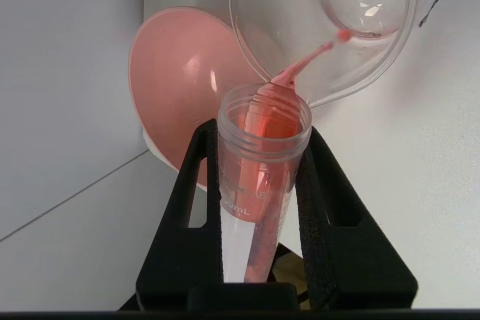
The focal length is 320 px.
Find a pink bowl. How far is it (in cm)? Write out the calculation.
Position in the image: (189, 65)
Endpoints: (139, 118), (227, 26)
Size in the image = √((227 - 139)² + (118 - 26)²) = 127 px
Physical size ≈ 11.5 cm
Distance = focal length × physical size / size in the image = 320 × 11.5 / 127 = 29.0 cm
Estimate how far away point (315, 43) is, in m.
0.245
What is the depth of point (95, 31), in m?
0.300
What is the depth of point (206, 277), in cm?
6.8
